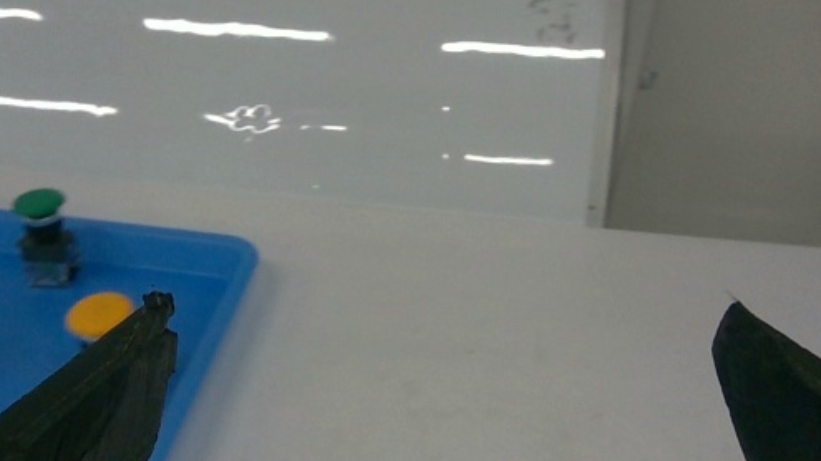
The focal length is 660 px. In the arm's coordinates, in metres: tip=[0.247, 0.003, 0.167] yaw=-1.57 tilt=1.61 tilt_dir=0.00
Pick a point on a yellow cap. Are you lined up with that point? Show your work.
Yellow cap: at (98, 312)
Spot straight below the gripper: below the picture
Error right in the picture ~ -0.181 m
Error up in the picture ~ 0.242 m
Picture right, in the arm's axes = (cos(yaw), sin(yaw)) = (cos(-1.57), sin(-1.57)) = (0.001, -1.000)
Picture up, in the arm's axes = (-sin(yaw), cos(yaw)) = (1.000, 0.001)
Move = error right * picture right + error up * picture up = -0.181 * (0.001, -1.000) + 0.242 * (1.000, 0.001) = (0.242, 0.181) m
Goal = tip + move = (0.247, 0.003) + (0.242, 0.181) = (0.489, 0.184) m
Length of the move = sqrt(0.242**2 + 0.181**2) = 0.302 m
Lined up (within 0.02 m)? 0.302 >= 0.02, so no
